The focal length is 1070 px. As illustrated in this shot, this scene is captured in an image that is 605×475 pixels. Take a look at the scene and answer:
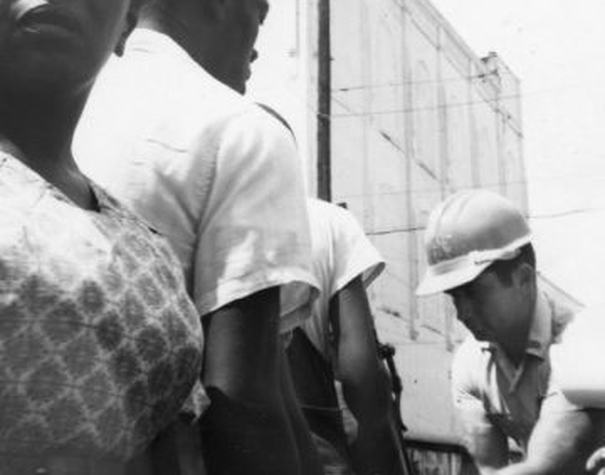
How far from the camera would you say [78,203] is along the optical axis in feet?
3.96

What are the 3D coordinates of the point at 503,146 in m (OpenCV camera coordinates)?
(0.93, -0.42, 4.93)

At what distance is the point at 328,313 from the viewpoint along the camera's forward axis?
2.13 metres

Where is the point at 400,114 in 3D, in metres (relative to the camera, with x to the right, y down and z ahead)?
(0.74, -0.92, 8.03)

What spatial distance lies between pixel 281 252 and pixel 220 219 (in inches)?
3.5

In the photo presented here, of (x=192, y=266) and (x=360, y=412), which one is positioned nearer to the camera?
(x=192, y=266)

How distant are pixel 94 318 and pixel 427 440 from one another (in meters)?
9.78

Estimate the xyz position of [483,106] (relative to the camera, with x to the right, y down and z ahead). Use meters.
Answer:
(0.92, -0.67, 5.43)

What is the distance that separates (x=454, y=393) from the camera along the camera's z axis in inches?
103

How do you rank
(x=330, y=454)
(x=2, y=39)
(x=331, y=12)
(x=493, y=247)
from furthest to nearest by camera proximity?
(x=331, y=12) → (x=493, y=247) → (x=330, y=454) → (x=2, y=39)

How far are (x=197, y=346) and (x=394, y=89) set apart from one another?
6.77 m

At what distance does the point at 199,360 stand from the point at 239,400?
0.10 metres

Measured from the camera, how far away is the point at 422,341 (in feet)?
31.7

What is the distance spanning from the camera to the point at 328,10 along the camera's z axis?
7.45m

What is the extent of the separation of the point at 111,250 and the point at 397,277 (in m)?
8.48

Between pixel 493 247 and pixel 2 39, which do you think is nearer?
pixel 2 39

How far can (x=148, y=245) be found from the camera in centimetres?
122

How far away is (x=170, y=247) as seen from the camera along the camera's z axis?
1309 millimetres

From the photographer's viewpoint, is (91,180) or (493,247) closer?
(91,180)

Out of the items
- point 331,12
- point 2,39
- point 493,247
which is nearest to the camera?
point 2,39

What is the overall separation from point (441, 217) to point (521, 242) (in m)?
0.19

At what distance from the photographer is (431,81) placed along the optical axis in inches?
274

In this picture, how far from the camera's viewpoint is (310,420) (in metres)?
1.90
